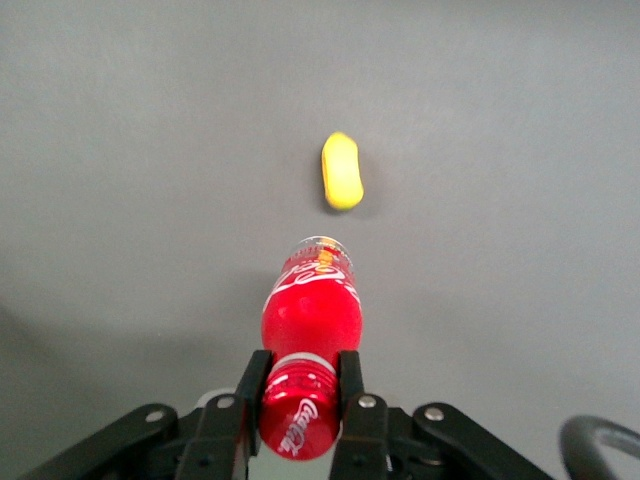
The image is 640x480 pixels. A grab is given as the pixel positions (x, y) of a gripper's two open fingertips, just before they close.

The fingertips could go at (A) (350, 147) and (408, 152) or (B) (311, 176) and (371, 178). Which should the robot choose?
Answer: B

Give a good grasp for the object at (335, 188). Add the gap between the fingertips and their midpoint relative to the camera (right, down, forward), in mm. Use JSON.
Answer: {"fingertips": [[315, 174], [364, 170]], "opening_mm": 58, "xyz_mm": [18, -79, 447]}

